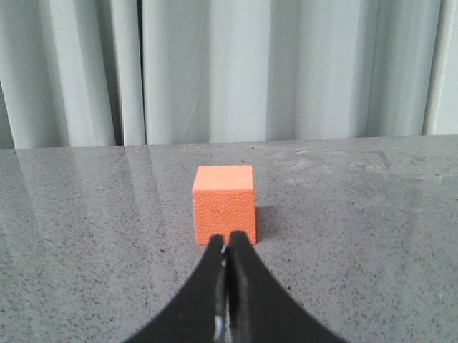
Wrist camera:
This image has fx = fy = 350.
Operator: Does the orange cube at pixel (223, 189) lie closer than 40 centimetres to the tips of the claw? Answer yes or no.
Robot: yes
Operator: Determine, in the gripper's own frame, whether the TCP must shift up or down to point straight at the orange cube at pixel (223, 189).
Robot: down
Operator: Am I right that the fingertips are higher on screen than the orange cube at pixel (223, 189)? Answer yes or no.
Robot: no
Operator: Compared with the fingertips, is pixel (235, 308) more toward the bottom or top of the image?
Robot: bottom
